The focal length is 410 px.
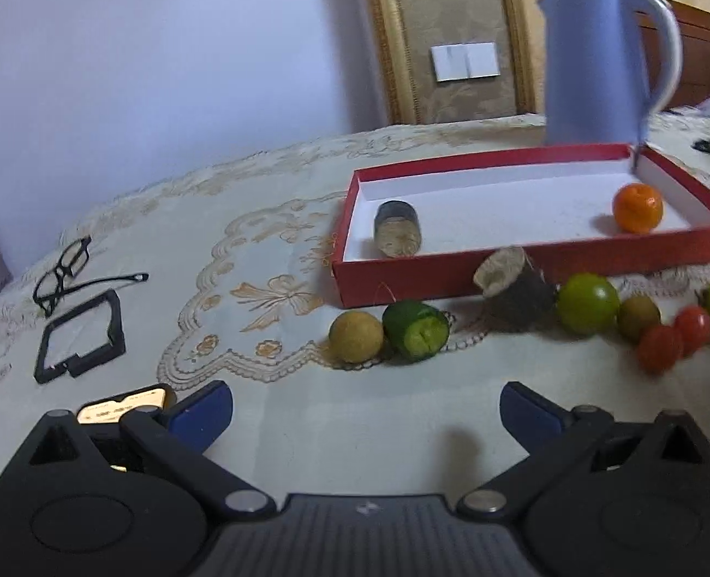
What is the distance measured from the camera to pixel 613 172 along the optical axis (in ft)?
1.198

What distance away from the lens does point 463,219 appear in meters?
0.337

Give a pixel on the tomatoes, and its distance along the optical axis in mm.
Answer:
(676, 337), 152 mm

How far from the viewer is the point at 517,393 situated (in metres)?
0.119

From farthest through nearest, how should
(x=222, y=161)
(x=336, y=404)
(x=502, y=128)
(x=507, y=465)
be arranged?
(x=222, y=161) > (x=502, y=128) > (x=336, y=404) > (x=507, y=465)

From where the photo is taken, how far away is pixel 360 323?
213 millimetres

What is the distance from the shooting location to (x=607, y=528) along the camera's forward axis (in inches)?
1.82

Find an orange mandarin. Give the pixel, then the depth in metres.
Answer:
(636,208), 0.258 metres

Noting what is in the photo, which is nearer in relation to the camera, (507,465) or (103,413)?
(507,465)

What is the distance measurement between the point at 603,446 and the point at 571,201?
318 millimetres

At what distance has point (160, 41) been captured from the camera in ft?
2.561

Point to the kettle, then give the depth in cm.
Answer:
[600, 63], 36.8 cm

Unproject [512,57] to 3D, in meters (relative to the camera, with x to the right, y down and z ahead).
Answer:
(0.402, -0.598, 0.872)

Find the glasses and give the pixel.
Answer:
(65, 274)

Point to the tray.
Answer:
(537, 266)

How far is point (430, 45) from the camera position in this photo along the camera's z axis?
0.835 metres

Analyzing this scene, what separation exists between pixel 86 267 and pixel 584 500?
0.548 metres

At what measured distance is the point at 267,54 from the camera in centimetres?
86.2

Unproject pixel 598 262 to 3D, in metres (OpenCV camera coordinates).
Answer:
(0.156, -0.016, 0.227)

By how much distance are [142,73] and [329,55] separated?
476 mm

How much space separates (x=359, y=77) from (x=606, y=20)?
0.697 metres

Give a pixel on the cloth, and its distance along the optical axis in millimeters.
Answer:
[215,246], 397 millimeters

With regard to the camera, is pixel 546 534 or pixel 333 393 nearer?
pixel 546 534
